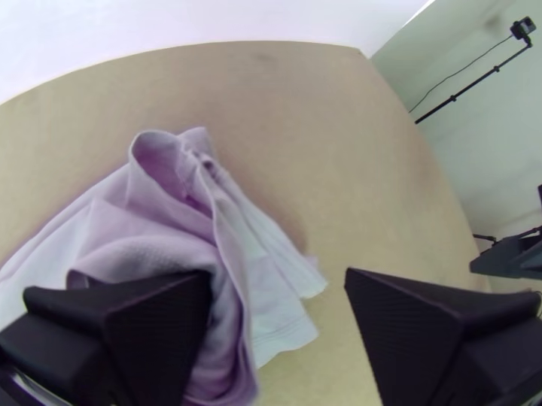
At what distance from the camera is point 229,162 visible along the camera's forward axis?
241 mm

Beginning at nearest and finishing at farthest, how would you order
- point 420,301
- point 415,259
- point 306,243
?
point 420,301, point 306,243, point 415,259

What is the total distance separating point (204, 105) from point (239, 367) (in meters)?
0.237

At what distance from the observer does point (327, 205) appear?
27.9 cm

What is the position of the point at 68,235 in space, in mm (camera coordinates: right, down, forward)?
(-139, 22, 138)

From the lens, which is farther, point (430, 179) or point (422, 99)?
point (422, 99)

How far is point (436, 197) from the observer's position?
42.0 cm

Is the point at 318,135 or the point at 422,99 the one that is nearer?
the point at 318,135

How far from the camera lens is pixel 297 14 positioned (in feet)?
1.117

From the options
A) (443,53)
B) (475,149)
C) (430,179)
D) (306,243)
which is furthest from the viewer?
(475,149)

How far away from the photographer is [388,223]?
0.320 meters

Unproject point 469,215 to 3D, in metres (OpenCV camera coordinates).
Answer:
(1.453, 0.088, 1.506)

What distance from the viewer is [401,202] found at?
1.153ft

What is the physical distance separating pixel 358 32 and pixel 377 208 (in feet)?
1.473

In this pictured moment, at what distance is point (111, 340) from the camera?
0.132ft

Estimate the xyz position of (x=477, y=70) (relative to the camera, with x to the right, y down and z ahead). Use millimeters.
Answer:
(1169, -775, 984)

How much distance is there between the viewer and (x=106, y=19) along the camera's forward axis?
6.80 inches

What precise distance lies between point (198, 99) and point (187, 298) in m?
0.226

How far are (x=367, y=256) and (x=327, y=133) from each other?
162 millimetres

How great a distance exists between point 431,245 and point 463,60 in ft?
4.669

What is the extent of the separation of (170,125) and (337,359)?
0.914 ft

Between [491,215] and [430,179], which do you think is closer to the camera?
[430,179]

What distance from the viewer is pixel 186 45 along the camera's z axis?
0.270 meters
